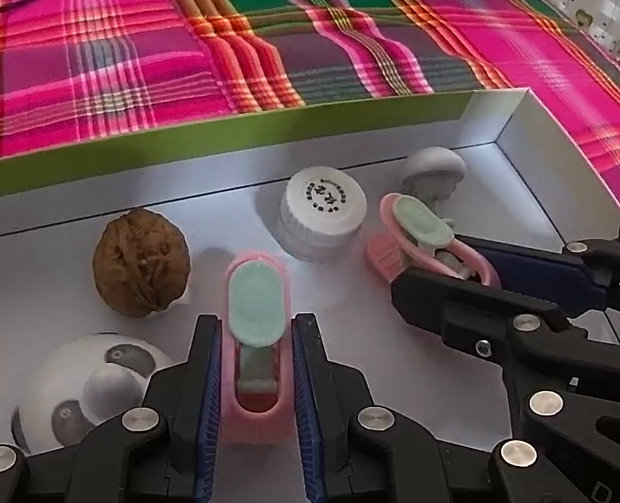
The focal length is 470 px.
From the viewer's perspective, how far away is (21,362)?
0.373ft

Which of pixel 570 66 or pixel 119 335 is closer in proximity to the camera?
pixel 119 335

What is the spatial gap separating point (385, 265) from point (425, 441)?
0.081 m

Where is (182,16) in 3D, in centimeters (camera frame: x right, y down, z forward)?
(-6.5, -12.5, 21.8)

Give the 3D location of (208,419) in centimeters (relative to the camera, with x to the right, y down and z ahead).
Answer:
(-1.8, 3.2, 8.3)

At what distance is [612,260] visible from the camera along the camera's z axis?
0.120 metres

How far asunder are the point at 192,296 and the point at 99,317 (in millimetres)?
29

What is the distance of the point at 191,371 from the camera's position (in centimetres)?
9.3

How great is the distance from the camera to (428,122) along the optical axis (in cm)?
17.3

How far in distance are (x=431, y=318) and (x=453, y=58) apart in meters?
0.170

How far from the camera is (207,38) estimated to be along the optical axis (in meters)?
0.208

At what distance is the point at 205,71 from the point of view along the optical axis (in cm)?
19.3

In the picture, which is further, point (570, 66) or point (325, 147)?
point (570, 66)

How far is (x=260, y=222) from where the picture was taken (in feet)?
0.515

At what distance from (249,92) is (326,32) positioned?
72 millimetres

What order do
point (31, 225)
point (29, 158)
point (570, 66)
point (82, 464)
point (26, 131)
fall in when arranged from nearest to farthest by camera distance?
point (82, 464) → point (29, 158) → point (31, 225) → point (26, 131) → point (570, 66)

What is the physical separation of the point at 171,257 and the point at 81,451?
0.210ft

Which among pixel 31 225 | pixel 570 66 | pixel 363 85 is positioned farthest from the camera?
pixel 570 66

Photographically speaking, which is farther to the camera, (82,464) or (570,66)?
(570,66)

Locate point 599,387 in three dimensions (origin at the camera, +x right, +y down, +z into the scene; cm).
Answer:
(6.3, 3.0, 8.4)

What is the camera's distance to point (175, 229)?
127mm

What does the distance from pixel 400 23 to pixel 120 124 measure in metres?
0.182

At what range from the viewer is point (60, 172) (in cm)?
12.1
